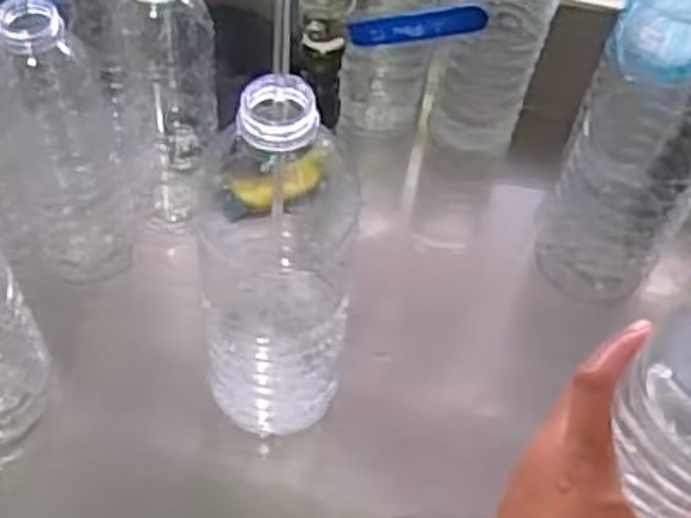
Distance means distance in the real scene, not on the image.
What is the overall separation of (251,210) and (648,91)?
0.863ft

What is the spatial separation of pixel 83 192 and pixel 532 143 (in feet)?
1.141

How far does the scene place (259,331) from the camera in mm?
543

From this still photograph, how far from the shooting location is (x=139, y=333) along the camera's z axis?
656 mm

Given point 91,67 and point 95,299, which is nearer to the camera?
point 91,67

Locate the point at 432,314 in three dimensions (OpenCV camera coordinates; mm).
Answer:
(79, 51, 876)

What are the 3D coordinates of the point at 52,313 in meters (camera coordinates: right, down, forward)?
(-0.201, 0.037, 0.640)

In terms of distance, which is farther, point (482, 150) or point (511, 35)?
point (482, 150)

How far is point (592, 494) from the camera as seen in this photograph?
0.416 m

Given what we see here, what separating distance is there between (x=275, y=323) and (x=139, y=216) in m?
0.154

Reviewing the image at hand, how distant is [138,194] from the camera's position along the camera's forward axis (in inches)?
25.00

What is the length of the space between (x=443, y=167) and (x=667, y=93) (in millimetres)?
186

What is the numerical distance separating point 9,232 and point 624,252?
0.406m

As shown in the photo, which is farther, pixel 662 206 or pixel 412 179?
pixel 412 179

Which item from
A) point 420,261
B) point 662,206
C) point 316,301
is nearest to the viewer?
point 316,301

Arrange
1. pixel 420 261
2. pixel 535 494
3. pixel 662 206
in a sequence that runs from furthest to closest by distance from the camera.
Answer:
pixel 420 261 → pixel 662 206 → pixel 535 494

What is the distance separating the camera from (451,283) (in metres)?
0.870

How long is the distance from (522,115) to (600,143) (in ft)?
0.368

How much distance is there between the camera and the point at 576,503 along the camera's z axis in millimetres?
415

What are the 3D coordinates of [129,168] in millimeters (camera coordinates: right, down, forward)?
(-142, -59, 619)

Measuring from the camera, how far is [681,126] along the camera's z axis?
0.608 metres

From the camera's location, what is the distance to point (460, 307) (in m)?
0.871

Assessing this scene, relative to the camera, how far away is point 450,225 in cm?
79.4
